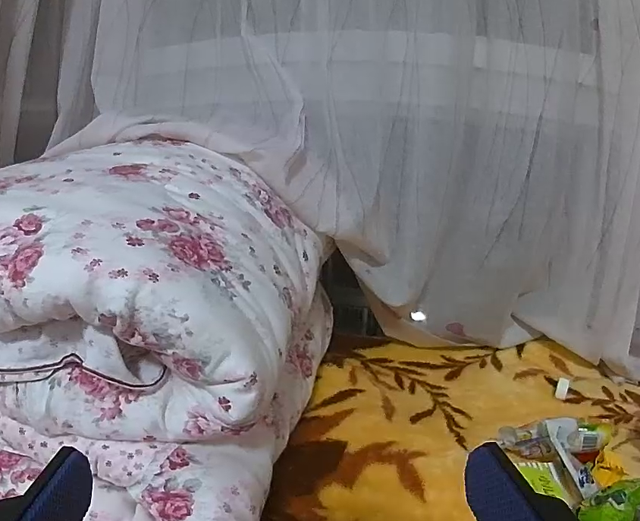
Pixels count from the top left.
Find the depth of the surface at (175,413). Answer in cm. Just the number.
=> 33.2
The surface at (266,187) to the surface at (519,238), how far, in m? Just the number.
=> 0.378
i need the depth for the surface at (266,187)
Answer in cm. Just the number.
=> 51.4
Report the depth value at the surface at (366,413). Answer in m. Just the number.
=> 0.562
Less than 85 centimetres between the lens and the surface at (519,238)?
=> yes
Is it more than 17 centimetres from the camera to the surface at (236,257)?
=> yes
